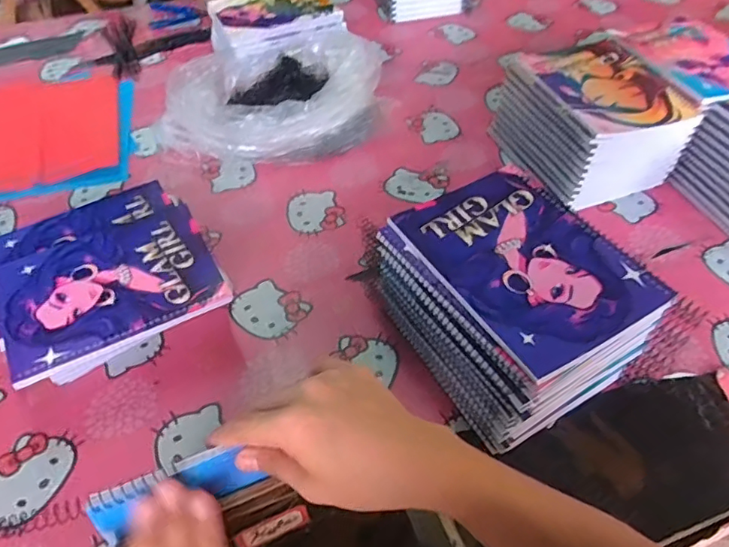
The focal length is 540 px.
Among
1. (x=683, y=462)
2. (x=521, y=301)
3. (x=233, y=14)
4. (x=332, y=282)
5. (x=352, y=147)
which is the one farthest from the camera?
(x=233, y=14)

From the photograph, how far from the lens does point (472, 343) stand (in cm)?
43.7

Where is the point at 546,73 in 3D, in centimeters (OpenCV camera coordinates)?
(24.1, -26.5, 71.6)

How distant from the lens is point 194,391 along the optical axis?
54.5 cm

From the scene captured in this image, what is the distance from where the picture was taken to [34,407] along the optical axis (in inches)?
21.05

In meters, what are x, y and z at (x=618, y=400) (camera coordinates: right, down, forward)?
(0.247, 0.123, 0.527)

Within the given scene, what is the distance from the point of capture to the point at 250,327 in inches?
23.49

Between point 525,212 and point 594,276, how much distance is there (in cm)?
8.9

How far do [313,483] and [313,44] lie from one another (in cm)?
75.3

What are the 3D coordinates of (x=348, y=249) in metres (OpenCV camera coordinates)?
(-0.020, -0.030, 0.666)

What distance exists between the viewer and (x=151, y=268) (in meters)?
0.548

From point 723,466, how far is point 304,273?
1.522ft

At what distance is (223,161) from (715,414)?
675 mm

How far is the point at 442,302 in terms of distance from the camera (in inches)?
17.90

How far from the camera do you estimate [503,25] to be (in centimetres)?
107.0

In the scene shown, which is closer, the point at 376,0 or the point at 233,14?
the point at 233,14

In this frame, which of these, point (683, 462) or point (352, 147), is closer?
point (683, 462)

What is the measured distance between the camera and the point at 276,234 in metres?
0.691

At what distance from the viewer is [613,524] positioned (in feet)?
1.214

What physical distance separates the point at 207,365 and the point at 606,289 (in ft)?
1.278

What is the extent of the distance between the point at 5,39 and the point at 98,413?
92.2cm

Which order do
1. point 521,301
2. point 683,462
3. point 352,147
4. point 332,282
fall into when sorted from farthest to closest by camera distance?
point 352,147 > point 332,282 > point 683,462 > point 521,301
